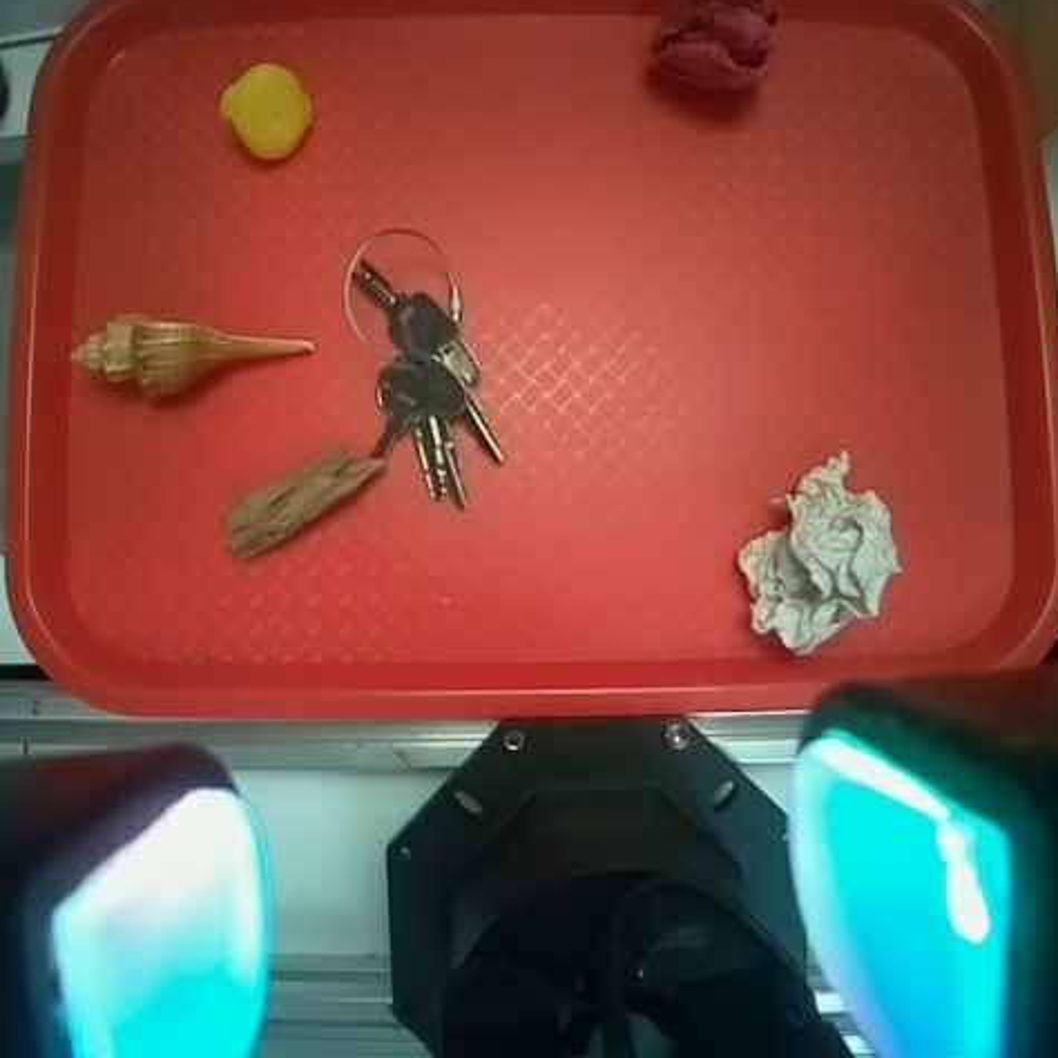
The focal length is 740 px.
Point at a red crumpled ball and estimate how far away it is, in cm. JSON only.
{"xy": [713, 34], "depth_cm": 26.3}
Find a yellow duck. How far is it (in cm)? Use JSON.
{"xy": [266, 106], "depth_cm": 27.0}
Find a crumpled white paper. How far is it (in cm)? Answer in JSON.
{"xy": [822, 554], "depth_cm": 26.8}
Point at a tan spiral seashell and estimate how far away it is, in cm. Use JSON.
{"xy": [170, 356], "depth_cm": 26.5}
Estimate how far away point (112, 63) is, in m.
0.29
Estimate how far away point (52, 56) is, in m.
0.28
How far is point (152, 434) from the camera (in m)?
0.28
